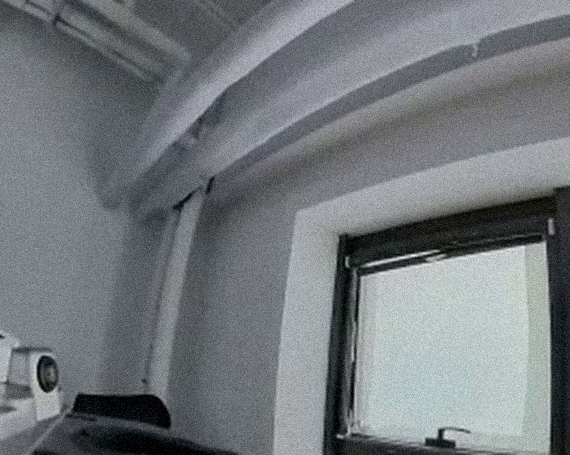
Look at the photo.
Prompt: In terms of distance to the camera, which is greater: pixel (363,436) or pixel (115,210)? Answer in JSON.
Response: {"result": "pixel (115,210)"}

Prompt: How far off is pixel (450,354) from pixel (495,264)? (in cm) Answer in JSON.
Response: {"result_cm": 36.7}

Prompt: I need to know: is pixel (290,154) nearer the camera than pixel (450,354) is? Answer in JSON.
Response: {"result": false}

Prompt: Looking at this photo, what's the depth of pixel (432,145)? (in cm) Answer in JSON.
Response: {"result_cm": 94.7}

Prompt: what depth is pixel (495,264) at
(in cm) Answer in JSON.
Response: {"result_cm": 96.0}

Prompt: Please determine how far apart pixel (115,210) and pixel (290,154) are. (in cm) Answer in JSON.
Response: {"result_cm": 118.7}

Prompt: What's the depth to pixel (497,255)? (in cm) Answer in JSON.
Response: {"result_cm": 96.6}

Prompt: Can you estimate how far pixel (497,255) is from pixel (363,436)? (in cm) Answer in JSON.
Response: {"result_cm": 86.9}

